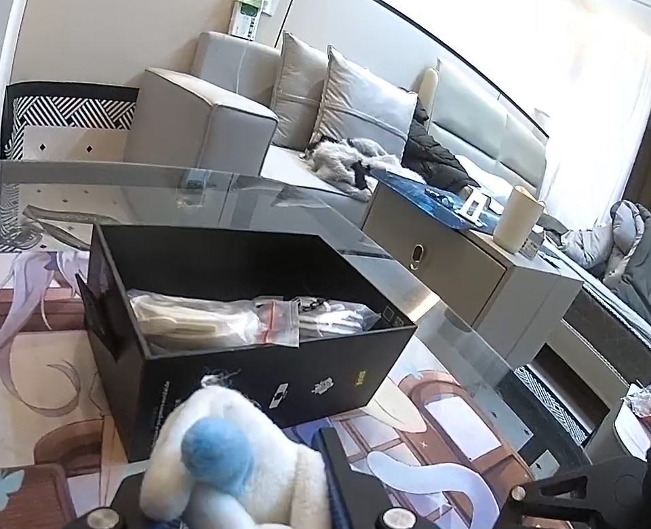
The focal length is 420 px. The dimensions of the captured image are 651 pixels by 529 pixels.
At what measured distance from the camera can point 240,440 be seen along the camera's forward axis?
8.0cm

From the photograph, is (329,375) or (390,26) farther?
(390,26)

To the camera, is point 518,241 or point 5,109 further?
point 5,109

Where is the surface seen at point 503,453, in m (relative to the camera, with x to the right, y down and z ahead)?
(0.159, 0.151, 0.307)

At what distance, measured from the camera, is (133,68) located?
1.372 metres

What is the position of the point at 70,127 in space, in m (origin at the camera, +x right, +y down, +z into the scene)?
(-0.937, -0.568, 1.322)

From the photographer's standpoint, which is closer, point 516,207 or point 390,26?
point 516,207

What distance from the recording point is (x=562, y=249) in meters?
1.942

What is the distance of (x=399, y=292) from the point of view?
0.506 metres

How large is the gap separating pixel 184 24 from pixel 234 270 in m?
1.527

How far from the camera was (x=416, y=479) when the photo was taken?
245mm

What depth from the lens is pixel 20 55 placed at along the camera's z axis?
107.5 cm

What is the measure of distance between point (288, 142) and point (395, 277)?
1.174m

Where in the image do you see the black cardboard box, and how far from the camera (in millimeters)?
(257, 348), 180 millimeters

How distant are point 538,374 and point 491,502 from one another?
172.1 cm

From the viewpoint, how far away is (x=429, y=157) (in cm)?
183.4

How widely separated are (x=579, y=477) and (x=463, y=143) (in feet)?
8.209

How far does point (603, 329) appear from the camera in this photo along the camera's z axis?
1.511 metres
